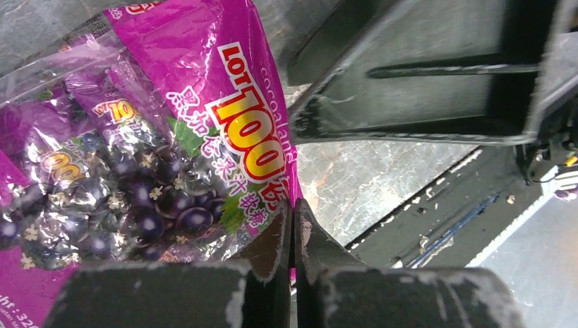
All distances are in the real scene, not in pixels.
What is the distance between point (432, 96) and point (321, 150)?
128 millimetres

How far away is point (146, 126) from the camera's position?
0.136 meters

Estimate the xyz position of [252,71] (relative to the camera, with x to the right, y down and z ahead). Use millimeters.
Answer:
(-15, -39, 130)

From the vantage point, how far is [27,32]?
150mm

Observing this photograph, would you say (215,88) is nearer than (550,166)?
Yes

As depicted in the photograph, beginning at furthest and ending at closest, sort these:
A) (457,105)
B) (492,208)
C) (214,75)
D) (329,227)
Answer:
(492,208) > (329,227) > (214,75) > (457,105)

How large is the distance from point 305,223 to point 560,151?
401mm

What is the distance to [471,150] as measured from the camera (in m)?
0.300

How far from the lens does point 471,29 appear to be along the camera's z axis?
93 millimetres

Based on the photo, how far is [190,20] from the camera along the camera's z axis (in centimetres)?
12.5

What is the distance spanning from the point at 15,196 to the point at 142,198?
5.0cm

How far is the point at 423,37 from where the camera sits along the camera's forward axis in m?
0.095

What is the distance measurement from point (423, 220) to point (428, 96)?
21.5 centimetres

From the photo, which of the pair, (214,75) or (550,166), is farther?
(550,166)

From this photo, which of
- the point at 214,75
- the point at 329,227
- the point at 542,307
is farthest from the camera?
the point at 542,307

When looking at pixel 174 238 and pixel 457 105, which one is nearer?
pixel 457 105

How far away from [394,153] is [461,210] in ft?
0.378

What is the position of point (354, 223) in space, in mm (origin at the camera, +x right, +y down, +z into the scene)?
(55, 49, 254)

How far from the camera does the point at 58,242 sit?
136mm

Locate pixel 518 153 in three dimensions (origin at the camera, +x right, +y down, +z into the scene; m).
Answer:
(0.253, -0.012, 0.327)

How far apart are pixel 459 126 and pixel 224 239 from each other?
4.31 inches

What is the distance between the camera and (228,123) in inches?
5.25

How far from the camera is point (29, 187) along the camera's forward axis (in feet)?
0.431
